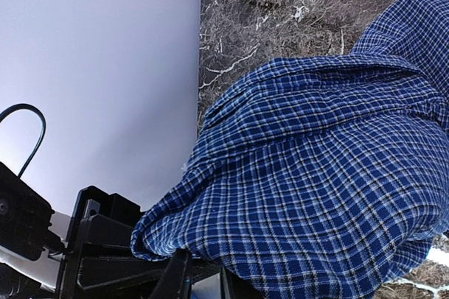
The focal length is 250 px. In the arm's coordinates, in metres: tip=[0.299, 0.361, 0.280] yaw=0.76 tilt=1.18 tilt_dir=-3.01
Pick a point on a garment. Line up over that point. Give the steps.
Garment: at (312, 191)
Where the gripper would land: (417, 180)
Error right in the image ~ 0.014 m (as if seen from straight overhead; perspective puts the point's pixel left of the landing spot)
Error up in the image ~ 0.022 m (as if seen from straight overhead; perspective puts the point's pixel below the landing spot)
Image right, in the arm's axes = (cos(yaw), sin(yaw)) = (cos(0.76), sin(0.76)) = (0.725, 0.689)
Image up, in the arm's axes = (-sin(yaw), cos(yaw)) = (-0.689, 0.725)
Move = error right * image right + error up * image up = 0.014 * (0.725, 0.689) + 0.022 * (-0.689, 0.725) = (-0.005, 0.026) m
Target = tip + move = (0.299, 0.361) + (-0.005, 0.026) = (0.294, 0.387) m
Distance to move = sqrt((-0.005)**2 + 0.026**2) = 0.026 m
Lined up before moving (within 0.02 m)? 0.026 >= 0.02, so no
